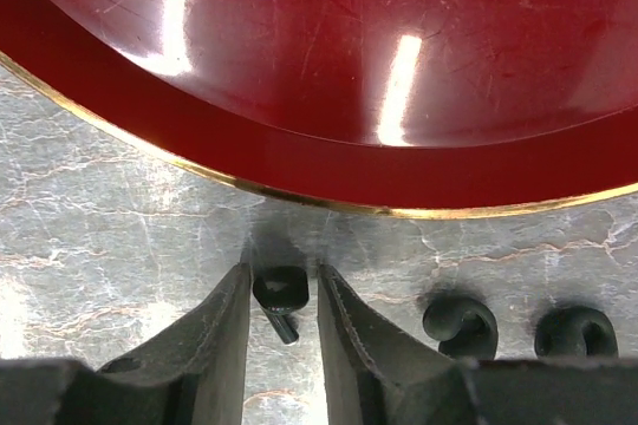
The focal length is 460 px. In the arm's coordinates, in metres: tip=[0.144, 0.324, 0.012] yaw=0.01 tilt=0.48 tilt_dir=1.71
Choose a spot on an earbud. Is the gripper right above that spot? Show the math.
Earbud: at (278, 291)
Going straight down, the gripper lands at: (283, 274)
Gap right in the picture ≈ -0.001 m
Gap up in the picture ≈ -0.004 m
Picture right, in the arm's axes = (cos(yaw), sin(yaw)) = (cos(0.01), sin(0.01)) = (1.000, 0.010)
Picture up, in the arm's axes = (-sin(yaw), cos(yaw)) = (-0.010, 1.000)
Move = gap right · picture right + gap up · picture up = -0.001 · (1.000, 0.010) + (-0.004) · (-0.010, 1.000) = (-0.001, -0.004) m
Target = tip + move = (0.144, 0.324) + (-0.001, -0.004) = (0.143, 0.320) m
Length of the move = √((-0.001)² + (-0.004)²) = 0.004 m
Lined up (within 0.02 m)? 0.004 < 0.02, so yes
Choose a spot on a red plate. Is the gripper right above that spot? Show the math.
Red plate: at (446, 103)
Going straight down, the gripper lands at: (283, 274)
Gap right in the picture ≈ 0.045 m
Gap up in the picture ≈ 0.056 m
Picture right, in the arm's axes = (cos(yaw), sin(yaw)) = (cos(0.01), sin(0.01)) = (1.000, 0.010)
Picture up, in the arm's axes = (-sin(yaw), cos(yaw)) = (-0.010, 1.000)
Move = gap right · picture right + gap up · picture up = 0.045 · (1.000, 0.010) + 0.056 · (-0.010, 1.000) = (0.044, 0.056) m
Target = tip + move = (0.144, 0.324) + (0.044, 0.056) = (0.188, 0.380) m
Length of the move = √(0.044² + 0.056²) = 0.071 m
Lined up (within 0.02 m)? 0.071 ≥ 0.02, so no
